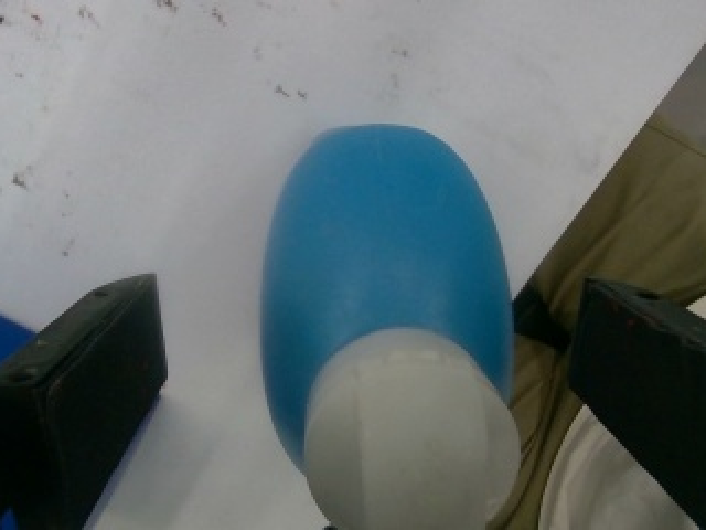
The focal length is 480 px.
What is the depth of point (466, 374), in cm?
7.1
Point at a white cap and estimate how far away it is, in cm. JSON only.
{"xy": [413, 449], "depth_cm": 6.6}
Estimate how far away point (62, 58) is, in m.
0.234
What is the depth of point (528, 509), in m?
0.374
